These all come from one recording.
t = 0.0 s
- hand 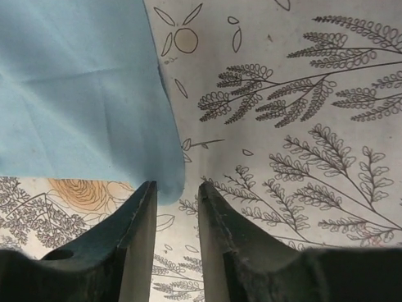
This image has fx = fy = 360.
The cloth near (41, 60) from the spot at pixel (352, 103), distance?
Estimated: 128 mm.
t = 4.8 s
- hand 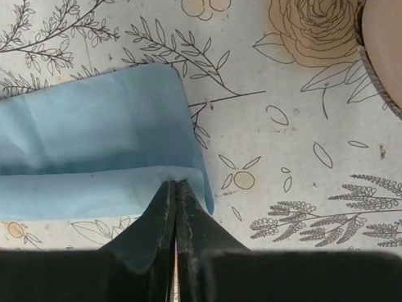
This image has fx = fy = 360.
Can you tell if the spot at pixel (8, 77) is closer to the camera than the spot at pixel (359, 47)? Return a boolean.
False
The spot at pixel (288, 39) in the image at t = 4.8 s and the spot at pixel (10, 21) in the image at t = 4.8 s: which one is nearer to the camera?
The spot at pixel (288, 39) in the image at t = 4.8 s sits closer.
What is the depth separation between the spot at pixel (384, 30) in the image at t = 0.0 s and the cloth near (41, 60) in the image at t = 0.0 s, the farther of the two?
Around 46 mm deeper.
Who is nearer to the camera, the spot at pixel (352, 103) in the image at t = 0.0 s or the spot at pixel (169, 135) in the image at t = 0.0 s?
The closer one is the spot at pixel (352, 103) in the image at t = 0.0 s.
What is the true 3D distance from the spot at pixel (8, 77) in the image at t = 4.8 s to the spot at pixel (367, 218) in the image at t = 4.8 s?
179 mm or so.
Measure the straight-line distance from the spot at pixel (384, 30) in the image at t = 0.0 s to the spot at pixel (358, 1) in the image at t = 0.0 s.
Roughly 12 mm.
